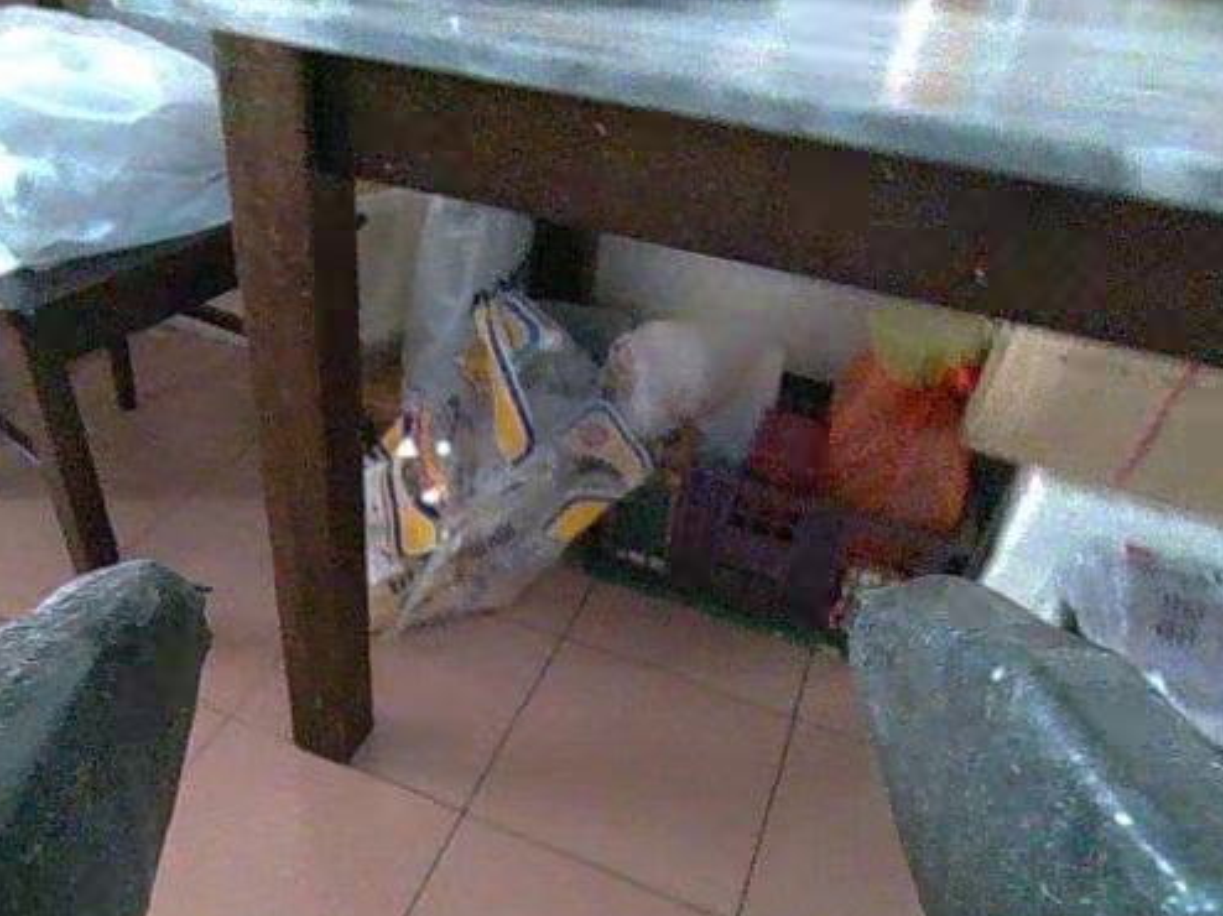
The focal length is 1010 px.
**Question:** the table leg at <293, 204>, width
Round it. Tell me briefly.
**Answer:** The table leg at <293, 204> measures 8 cm across.

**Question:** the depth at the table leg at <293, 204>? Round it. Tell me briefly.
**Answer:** In camera coordinates, the table leg at <293, 204> has a depth of 62 cm.

